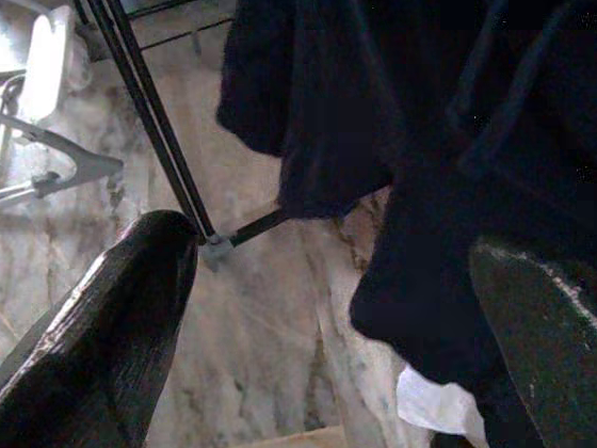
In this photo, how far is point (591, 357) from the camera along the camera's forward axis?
6.3 centimetres

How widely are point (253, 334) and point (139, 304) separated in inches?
28.54

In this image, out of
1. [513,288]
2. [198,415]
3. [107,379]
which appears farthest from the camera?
[198,415]

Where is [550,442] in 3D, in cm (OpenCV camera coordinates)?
(4.5, 3.9, 7.6)

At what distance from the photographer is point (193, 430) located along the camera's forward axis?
2.265ft

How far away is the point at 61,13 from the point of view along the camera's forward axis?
0.921 metres

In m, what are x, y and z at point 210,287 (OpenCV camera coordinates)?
(-0.163, 0.118, 0.811)

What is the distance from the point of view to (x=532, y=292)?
77 millimetres

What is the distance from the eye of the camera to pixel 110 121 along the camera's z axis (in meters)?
1.014

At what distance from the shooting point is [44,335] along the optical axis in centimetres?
6.0

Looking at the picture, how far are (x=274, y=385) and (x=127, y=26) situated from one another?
58.1 centimetres

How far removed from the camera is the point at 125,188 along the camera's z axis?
91.9 centimetres

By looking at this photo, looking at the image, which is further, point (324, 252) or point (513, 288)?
point (324, 252)

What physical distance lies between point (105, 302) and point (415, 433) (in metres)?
0.735

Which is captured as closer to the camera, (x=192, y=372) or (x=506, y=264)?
(x=506, y=264)

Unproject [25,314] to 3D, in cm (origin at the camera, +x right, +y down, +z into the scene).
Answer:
(-48.8, 16.1, 78.3)

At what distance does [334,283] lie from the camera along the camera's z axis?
32.32 inches

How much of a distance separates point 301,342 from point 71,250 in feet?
1.567

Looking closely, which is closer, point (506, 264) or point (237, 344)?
point (506, 264)

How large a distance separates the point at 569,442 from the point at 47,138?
2.843 ft

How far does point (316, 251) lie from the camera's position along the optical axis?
2.803 feet

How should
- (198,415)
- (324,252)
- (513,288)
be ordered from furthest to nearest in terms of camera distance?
(324,252)
(198,415)
(513,288)

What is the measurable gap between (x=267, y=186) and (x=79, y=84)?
17.27 inches
